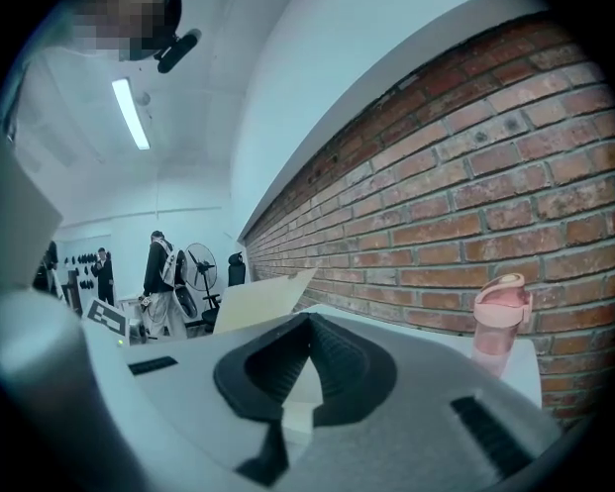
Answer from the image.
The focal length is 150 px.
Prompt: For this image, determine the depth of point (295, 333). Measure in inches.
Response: 3.5 in

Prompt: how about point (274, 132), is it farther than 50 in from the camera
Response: no

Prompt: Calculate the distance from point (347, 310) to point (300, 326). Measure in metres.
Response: 0.575 m

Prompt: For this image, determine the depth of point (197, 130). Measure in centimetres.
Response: 165.3 cm

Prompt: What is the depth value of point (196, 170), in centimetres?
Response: 239.0 cm

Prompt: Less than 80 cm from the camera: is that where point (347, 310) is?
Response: yes

